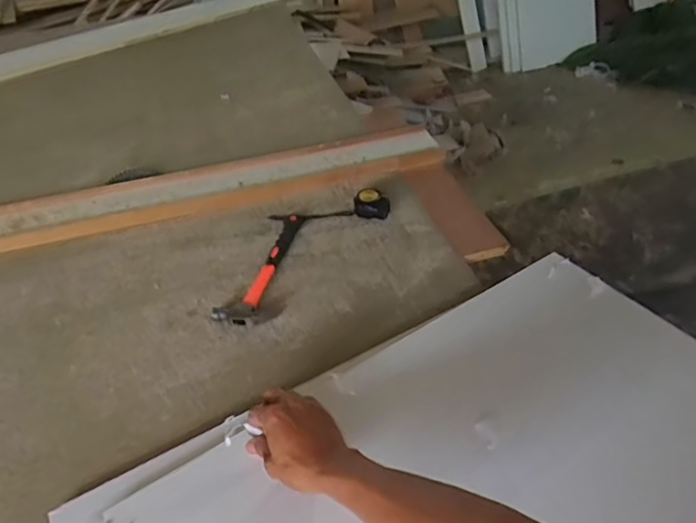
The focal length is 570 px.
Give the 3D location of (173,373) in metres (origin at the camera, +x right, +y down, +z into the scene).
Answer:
(-0.241, 0.154, 0.784)

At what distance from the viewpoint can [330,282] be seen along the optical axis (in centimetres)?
90.4

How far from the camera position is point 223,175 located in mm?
1118

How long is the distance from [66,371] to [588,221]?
1946 mm

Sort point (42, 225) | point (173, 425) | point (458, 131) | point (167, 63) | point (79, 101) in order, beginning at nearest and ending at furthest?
1. point (173, 425)
2. point (42, 225)
3. point (79, 101)
4. point (167, 63)
5. point (458, 131)

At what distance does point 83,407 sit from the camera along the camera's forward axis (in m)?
0.750

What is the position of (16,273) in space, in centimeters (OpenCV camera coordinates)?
(-54.8, 2.0, 94.2)

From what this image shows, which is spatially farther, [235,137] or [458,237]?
[235,137]

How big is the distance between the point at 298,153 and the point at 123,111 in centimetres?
48.9

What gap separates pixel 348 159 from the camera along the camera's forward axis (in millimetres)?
1152

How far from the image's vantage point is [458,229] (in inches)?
41.53

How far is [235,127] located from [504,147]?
5.760 feet

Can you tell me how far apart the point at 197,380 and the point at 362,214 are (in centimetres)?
40.2

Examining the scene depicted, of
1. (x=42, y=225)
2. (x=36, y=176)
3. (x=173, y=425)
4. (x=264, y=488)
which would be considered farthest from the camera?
(x=36, y=176)

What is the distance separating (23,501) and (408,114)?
2.259 metres

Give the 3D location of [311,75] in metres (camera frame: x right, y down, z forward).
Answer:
(-0.099, -0.496, 1.517)

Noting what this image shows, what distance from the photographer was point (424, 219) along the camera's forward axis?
3.305 feet

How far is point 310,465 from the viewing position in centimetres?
54.4

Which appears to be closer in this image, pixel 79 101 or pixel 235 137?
pixel 235 137

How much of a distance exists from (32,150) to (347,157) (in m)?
0.689

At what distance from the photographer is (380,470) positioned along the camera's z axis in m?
0.519

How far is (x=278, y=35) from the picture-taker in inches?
68.19

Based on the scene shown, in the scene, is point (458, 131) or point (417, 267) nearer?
point (417, 267)
